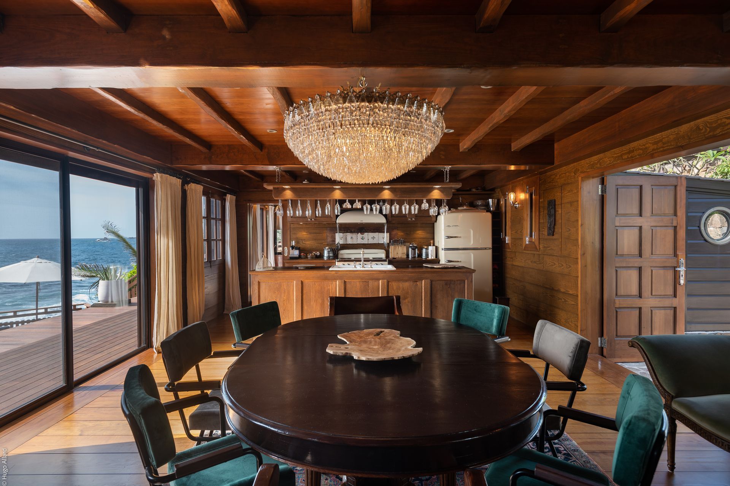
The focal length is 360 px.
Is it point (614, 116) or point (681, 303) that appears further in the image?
point (681, 303)

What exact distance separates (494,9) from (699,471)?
2897 mm

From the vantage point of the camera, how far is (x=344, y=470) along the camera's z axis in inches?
44.5

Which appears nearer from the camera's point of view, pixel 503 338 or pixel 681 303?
pixel 503 338

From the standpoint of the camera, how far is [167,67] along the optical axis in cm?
183

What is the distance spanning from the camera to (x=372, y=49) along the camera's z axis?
1834 mm

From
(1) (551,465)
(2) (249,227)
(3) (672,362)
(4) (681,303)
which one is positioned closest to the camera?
(1) (551,465)

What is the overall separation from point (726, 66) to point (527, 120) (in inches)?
70.7

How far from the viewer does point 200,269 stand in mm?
5355

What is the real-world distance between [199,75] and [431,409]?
197cm

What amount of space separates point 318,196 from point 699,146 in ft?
15.0

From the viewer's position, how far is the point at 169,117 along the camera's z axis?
11.3ft

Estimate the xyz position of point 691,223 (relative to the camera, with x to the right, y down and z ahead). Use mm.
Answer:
(4771, -289, 5242)

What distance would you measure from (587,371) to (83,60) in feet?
15.5

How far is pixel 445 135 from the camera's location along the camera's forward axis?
13.8 feet

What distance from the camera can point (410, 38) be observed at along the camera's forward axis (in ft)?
6.03

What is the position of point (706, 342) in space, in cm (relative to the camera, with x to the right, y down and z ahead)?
(226, 66, 238)

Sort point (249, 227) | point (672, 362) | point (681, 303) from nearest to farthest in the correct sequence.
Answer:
point (672, 362), point (681, 303), point (249, 227)

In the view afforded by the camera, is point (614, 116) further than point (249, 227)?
No

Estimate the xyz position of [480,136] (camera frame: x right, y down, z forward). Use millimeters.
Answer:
(1198, -1113, 3732)

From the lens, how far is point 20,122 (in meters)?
2.62

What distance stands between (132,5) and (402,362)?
221 centimetres

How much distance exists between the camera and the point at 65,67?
5.93ft
